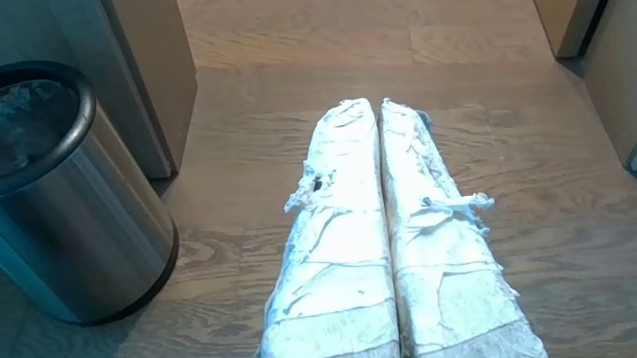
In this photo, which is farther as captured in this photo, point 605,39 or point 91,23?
point 605,39

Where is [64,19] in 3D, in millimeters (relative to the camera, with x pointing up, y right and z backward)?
(210, -333, -689)

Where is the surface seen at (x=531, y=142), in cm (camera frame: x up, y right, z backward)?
(6.8, 39.7, -98.0)

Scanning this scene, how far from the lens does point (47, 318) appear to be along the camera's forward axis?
0.82 metres

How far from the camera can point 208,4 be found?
4.240 ft

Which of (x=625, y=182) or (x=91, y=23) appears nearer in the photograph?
(x=91, y=23)

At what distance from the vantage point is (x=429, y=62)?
1.13 meters

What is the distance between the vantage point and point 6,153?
713 millimetres

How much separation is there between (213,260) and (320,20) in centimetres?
64.7

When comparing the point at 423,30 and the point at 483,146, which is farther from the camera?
the point at 423,30

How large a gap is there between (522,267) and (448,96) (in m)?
0.39

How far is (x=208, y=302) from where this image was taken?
0.83 m

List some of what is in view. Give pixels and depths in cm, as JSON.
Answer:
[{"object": "steel bin", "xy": [55, 238], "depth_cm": 64.0}, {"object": "trash bag", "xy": [1, 127], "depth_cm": 69.4}]

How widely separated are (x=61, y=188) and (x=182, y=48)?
1.569 feet

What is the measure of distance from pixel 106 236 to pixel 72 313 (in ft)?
0.55

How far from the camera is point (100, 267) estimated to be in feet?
2.35

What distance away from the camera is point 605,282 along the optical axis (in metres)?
0.81

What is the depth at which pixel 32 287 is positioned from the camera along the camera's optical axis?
2.376ft
